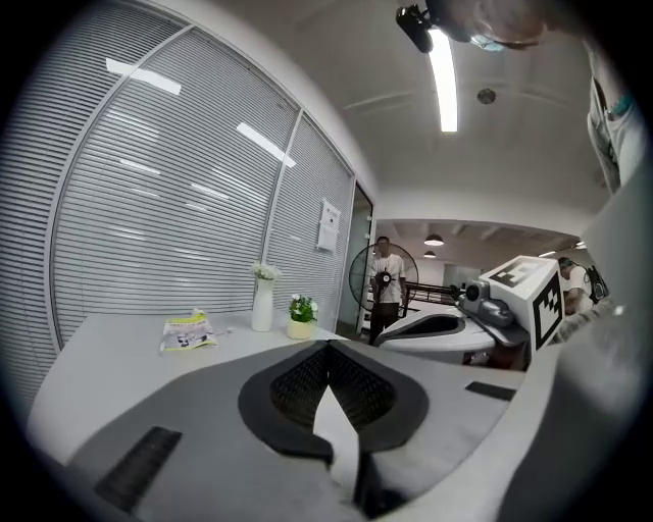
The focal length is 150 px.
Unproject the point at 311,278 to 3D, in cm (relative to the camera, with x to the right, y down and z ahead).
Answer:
(-16.3, 16.7, 144.1)

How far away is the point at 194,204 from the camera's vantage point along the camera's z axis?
1.935 feet

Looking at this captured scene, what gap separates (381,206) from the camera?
2.829 metres

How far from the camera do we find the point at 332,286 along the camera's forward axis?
5.763ft

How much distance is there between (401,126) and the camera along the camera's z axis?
79.39 inches

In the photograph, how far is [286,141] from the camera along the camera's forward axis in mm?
996

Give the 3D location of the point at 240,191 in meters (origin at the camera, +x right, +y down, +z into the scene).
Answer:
(-0.523, -0.415, 0.786)

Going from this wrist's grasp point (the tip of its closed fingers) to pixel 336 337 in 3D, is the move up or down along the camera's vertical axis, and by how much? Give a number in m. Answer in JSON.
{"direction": "down", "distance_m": 0.317}

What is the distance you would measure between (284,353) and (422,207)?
3.078 metres

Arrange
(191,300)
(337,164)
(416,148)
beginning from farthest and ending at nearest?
(416,148) → (337,164) → (191,300)

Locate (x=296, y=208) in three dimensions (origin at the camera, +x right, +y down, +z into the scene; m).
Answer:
(-0.264, -0.430, 1.193)

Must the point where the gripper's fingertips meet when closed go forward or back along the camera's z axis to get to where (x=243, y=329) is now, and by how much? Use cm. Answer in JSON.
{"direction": "forward", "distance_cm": 49.3}

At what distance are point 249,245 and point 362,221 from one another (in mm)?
2311

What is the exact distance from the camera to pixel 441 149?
223.1 cm

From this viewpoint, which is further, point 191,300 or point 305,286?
point 305,286

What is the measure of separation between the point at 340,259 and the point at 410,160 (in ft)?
8.614

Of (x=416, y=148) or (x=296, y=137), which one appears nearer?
(x=296, y=137)

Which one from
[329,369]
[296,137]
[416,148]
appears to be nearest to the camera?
[329,369]

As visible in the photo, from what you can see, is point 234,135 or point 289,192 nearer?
point 234,135

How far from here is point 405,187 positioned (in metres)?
2.607

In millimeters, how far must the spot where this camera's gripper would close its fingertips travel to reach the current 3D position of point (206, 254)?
860

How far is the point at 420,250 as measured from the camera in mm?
3697

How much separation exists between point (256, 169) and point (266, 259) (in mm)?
601

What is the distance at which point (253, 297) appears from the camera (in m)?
0.931

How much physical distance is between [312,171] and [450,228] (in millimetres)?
3347

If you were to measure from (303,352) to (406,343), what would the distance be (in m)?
0.087

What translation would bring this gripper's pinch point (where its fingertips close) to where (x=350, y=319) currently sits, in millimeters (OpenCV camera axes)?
(392, 1034, 2621)
